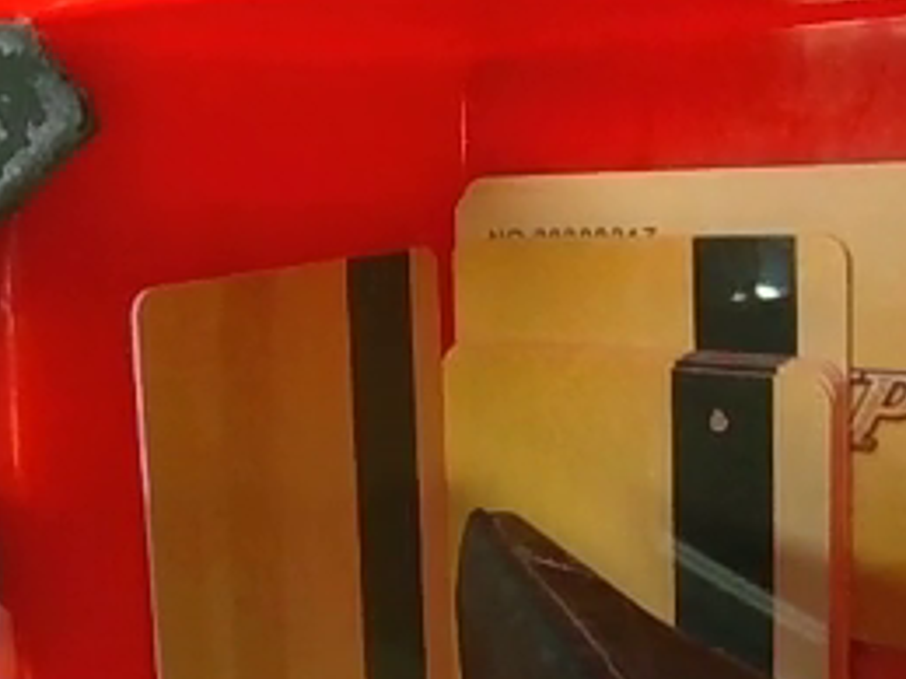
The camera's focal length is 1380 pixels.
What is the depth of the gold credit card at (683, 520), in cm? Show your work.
True size ≈ 5.4 cm
Endpoints: (450, 503), (841, 532)
Size in the image = √((841 - 450)² + (532 - 503)²) = 392 px
Depth = focal length × true size / size in the image = 1380 × 5.4 / 392 = 19.0 cm
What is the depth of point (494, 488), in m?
0.20
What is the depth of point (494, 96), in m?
0.19
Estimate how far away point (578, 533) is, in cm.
18.9
